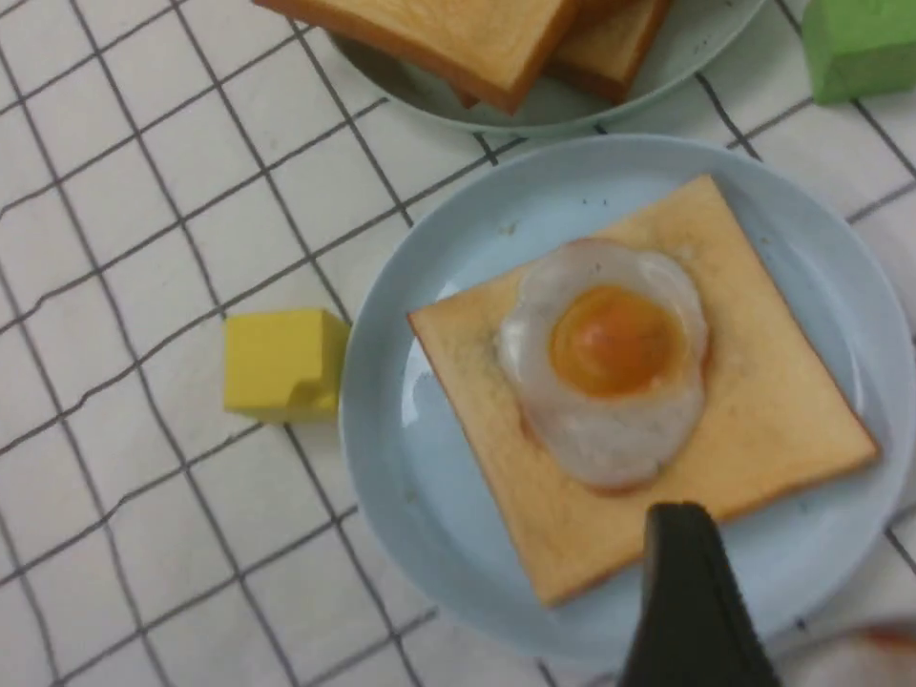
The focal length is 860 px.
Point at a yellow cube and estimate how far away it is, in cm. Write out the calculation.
Location: (286, 344)
Endpoints: (226, 365), (342, 367)
Apparent size = √((342 - 226)² + (367 - 365)²) = 116 px
True size ≈ 3.8 cm
Depth = focal length × true size / apparent size = 860 × 3.8 / 116 = 28.2 cm
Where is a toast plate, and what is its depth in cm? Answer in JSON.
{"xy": [566, 189], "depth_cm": 30.9}
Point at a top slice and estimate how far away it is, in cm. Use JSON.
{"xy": [481, 41], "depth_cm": 29.2}
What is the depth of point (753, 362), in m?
0.271
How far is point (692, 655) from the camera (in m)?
0.079
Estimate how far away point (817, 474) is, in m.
0.262
